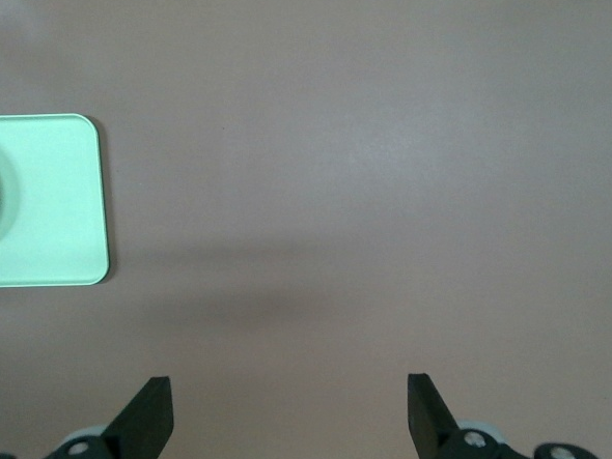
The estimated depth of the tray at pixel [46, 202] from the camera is 25.1 inches.
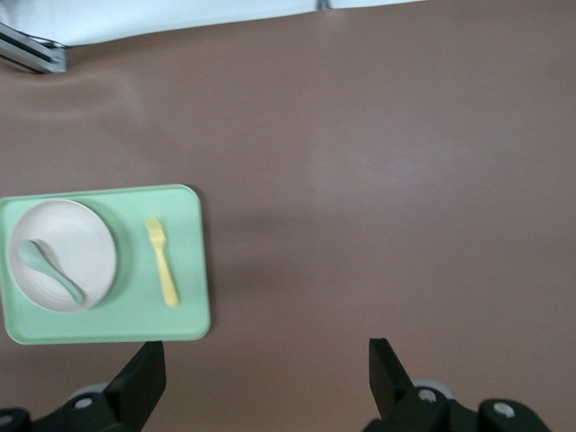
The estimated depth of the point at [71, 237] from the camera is 23.8 inches.
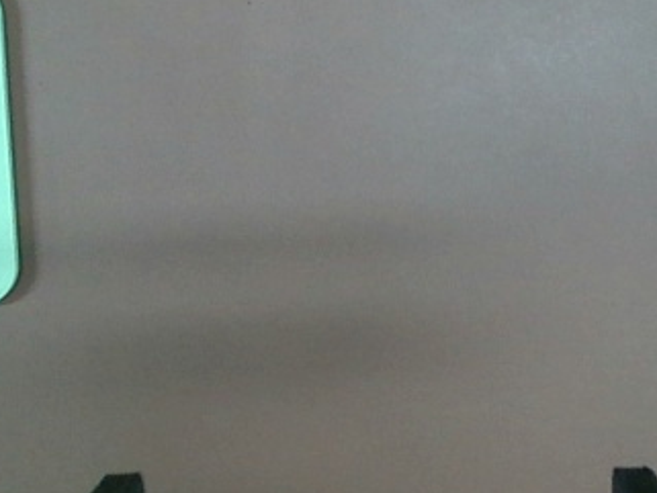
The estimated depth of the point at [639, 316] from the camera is 24.4 inches.
